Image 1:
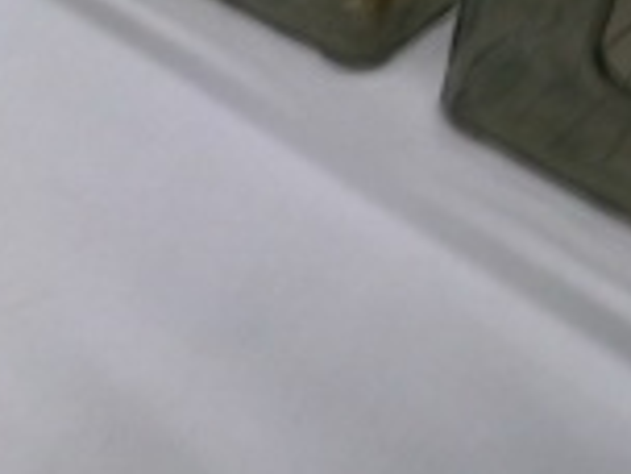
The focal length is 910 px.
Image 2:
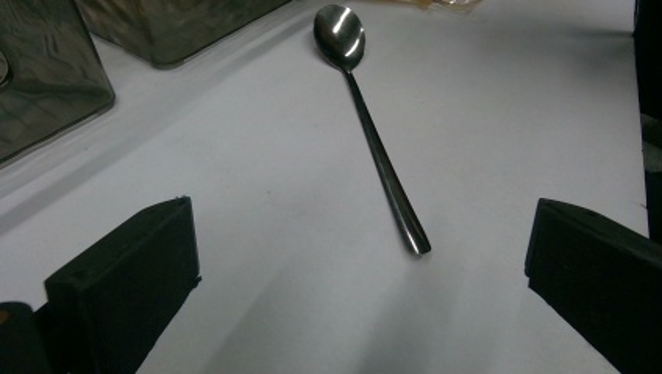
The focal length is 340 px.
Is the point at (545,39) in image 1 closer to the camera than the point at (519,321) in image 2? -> nope
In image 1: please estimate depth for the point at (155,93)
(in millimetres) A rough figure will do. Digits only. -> 226
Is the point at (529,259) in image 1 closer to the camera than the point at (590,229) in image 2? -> nope
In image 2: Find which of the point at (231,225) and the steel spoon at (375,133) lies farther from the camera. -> steel spoon at (375,133)
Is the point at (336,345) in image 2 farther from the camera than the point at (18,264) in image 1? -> nope
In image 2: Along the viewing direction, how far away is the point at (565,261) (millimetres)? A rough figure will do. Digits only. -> 72
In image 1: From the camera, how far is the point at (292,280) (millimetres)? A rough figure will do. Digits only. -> 187
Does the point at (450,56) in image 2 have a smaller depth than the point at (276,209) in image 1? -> nope
